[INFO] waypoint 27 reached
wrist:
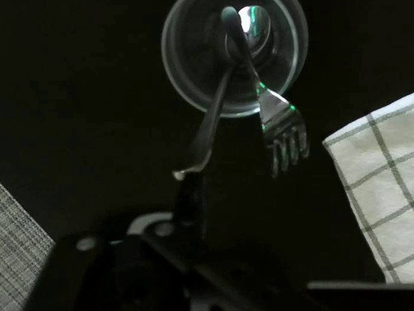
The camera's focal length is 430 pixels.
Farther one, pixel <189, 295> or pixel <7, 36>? pixel <7, 36>
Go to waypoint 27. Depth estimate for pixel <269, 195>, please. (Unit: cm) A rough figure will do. 36 centimetres
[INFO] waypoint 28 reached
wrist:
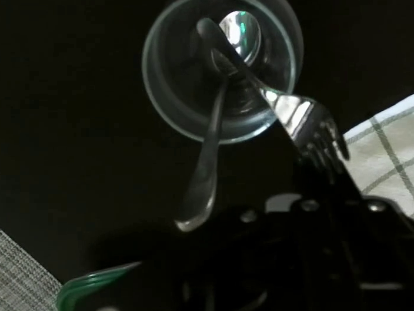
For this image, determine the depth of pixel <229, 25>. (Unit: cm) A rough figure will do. 27 centimetres
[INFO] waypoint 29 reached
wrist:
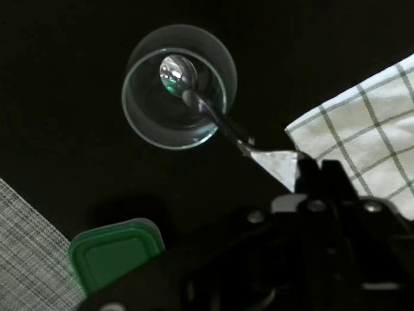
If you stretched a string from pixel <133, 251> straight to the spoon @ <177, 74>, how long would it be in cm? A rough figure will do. 18 centimetres
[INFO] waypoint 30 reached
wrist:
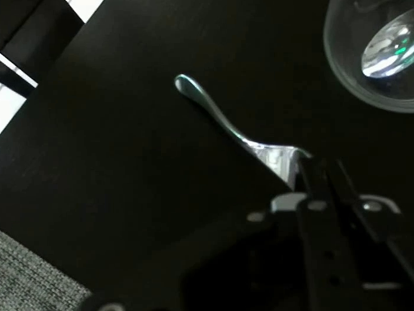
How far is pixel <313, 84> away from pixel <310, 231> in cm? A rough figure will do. 18 centimetres
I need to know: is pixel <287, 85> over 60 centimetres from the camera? no
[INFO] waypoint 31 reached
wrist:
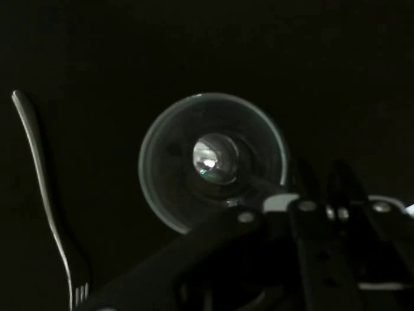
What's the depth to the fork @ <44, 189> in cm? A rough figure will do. 32 centimetres
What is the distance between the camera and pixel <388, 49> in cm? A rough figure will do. 30 centimetres
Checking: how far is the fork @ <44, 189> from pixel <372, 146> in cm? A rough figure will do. 24 centimetres
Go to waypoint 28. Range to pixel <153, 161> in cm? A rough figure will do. 33 centimetres
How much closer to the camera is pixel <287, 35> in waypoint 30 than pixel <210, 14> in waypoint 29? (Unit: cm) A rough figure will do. 9 centimetres
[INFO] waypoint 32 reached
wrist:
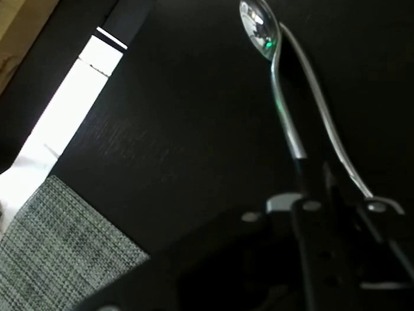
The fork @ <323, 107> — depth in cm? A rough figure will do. 23 centimetres
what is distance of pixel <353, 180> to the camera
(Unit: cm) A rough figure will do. 21 centimetres
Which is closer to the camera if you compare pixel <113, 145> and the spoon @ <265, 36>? the spoon @ <265, 36>
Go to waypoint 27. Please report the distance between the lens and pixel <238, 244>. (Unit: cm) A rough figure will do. 38 centimetres
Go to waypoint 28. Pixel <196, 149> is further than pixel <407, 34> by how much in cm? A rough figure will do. 5 centimetres
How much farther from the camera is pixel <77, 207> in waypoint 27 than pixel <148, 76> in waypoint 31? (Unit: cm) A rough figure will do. 7 centimetres
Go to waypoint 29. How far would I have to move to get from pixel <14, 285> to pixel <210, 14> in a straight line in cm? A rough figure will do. 35 centimetres
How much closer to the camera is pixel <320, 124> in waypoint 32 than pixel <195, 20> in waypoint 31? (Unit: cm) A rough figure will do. 8 centimetres
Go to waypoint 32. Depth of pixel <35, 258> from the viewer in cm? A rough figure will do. 30 centimetres
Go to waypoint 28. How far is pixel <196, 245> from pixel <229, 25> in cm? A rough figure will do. 19 centimetres
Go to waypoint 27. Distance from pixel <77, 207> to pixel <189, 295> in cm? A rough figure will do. 31 centimetres
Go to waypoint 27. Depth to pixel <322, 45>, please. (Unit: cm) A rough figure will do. 31 centimetres
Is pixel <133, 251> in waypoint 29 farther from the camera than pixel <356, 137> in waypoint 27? yes
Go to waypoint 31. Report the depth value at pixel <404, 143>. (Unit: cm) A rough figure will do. 30 centimetres
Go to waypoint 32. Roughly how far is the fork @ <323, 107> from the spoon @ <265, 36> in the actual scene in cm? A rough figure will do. 6 centimetres
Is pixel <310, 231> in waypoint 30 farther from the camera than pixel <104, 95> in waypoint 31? no
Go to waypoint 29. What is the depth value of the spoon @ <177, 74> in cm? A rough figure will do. 36 centimetres
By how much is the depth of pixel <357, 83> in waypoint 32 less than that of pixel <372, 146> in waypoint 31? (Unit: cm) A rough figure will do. 8 centimetres
